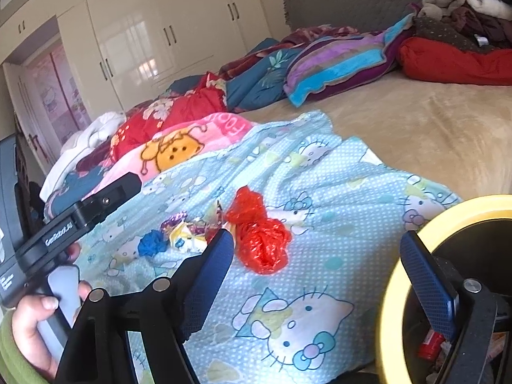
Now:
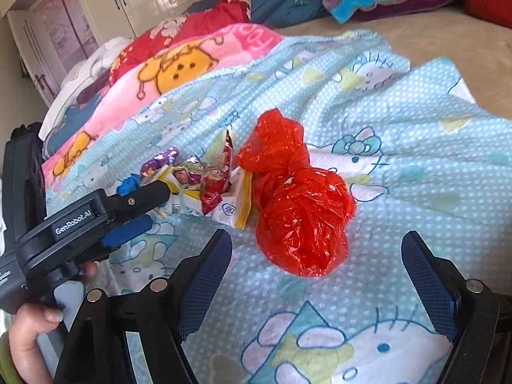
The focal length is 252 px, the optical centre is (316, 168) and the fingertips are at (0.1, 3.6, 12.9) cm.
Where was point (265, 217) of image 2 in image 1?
[241, 244]
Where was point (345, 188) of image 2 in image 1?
[284, 227]
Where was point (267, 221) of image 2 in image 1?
[243, 245]
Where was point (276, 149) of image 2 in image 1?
[247, 210]
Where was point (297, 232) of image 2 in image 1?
[257, 248]
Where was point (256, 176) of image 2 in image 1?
[237, 226]
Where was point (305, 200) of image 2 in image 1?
[261, 233]
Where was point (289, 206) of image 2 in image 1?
[254, 236]
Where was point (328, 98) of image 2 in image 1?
[282, 174]
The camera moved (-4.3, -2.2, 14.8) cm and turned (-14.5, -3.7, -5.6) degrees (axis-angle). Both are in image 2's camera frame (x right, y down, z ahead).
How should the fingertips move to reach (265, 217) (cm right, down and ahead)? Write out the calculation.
Match in image 1: (241, 244)
Lens distortion: too large to triangulate
Estimated depth ≈ 15.3 cm
Right of the camera ≈ -3.2 cm
Down from the camera ≈ 3.1 cm
Offset = (right, down, depth) - fingertips = (-3.2, 3.1, 15.3) - (0.1, 3.6, 12.9) = (-3.3, -0.5, 2.4) cm
Is that point where the fingertips would close? no
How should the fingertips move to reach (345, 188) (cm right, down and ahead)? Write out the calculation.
Match in image 1: (284, 227)
Lens distortion: too large to triangulate
Estimated depth ≈ 16.6 cm
Right of the camera = (x - centre x) · depth / focal length = (345 - 316) · 16.6 / 252 = 1.9 cm
Down from the camera = (y - centre y) · depth / focal length = (188 - 168) · 16.6 / 252 = 1.3 cm
Offset = (right, down, depth) - fingertips = (1.9, 1.3, 16.6) - (0.1, 3.6, 12.9) = (1.8, -2.3, 3.7) cm
Is that point where the fingertips would close? no
